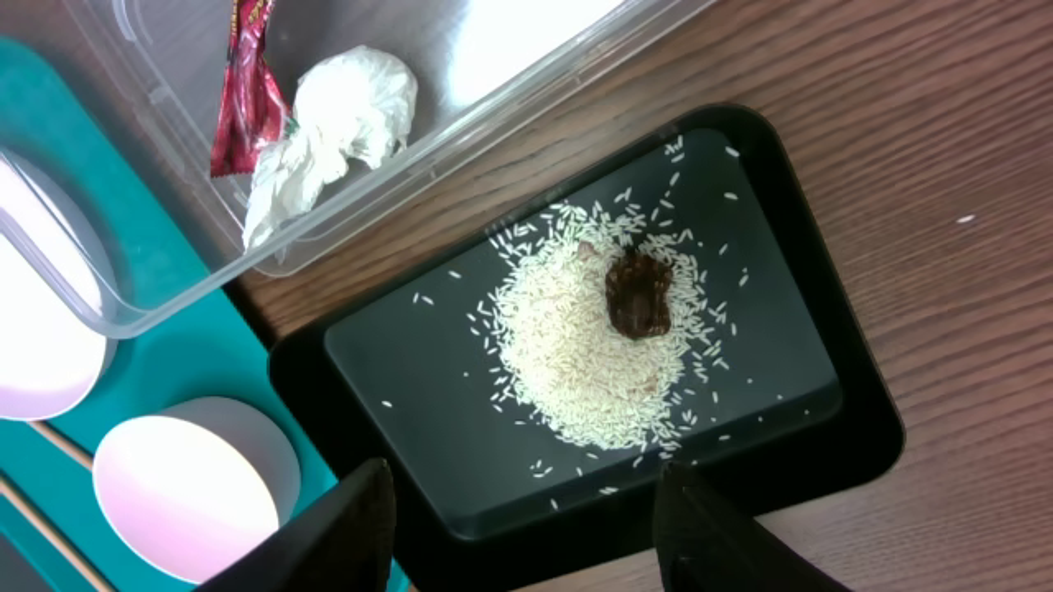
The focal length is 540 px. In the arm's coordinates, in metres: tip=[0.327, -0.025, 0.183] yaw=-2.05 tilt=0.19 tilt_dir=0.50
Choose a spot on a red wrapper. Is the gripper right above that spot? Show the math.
Red wrapper: at (254, 109)
Where the gripper would land: (581, 246)
Error right in the picture ≈ -0.154 m
Error up in the picture ≈ 0.066 m
Picture right, in the arm's axes = (cos(yaw), sin(yaw)) = (cos(-2.05), sin(-2.05)) = (-0.461, -0.887)
Picture up, in the arm's axes = (-sin(yaw), cos(yaw)) = (0.887, -0.461)
Move = error right * picture right + error up * picture up = -0.154 * (-0.461, -0.887) + 0.066 * (0.887, -0.461) = (0.130, 0.106) m
New position = tip + move = (0.327, -0.025) + (0.130, 0.106) = (0.457, 0.081) m
Length of the move = sqrt(0.130^2 + 0.106^2) = 0.168 m
Lined up (within 0.02 m)? 0.168 >= 0.02, so no
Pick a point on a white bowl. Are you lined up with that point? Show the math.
White bowl: at (194, 474)
Where the gripper would land: (581, 246)
Error right in the picture ≈ -0.218 m
Error up in the picture ≈ -0.137 m
Picture right, in the arm's axes = (cos(yaw), sin(yaw)) = (cos(-2.05), sin(-2.05)) = (-0.461, -0.887)
Picture up, in the arm's axes = (-sin(yaw), cos(yaw)) = (0.887, -0.461)
Move = error right * picture right + error up * picture up = -0.218 * (-0.461, -0.887) + (-0.137) * (0.887, -0.461) = (-0.021, 0.257) m
New position = tip + move = (0.327, -0.025) + (-0.021, 0.257) = (0.306, 0.232) m
Length of the move = sqrt((-0.021)^2 + 0.257^2) = 0.258 m
Lined up (within 0.02 m)? 0.258 >= 0.02, so no
